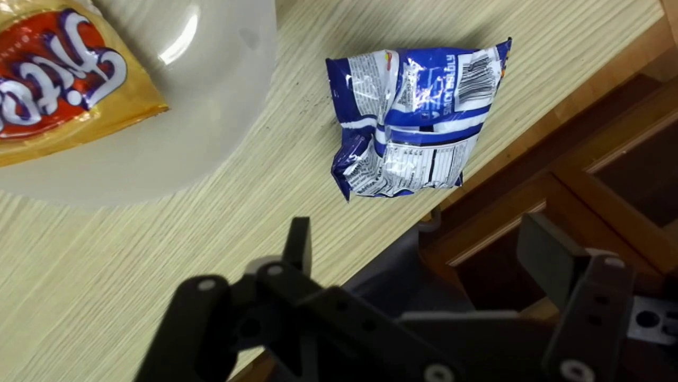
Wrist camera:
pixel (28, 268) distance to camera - 14 inches
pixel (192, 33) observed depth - 10 inches
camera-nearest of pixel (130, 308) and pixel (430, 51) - Pixel (430, 51)
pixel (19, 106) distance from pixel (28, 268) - 9 inches
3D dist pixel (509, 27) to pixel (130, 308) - 17 inches
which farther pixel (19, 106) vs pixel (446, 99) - Pixel (446, 99)
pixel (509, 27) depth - 11 inches
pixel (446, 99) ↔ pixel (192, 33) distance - 7 inches
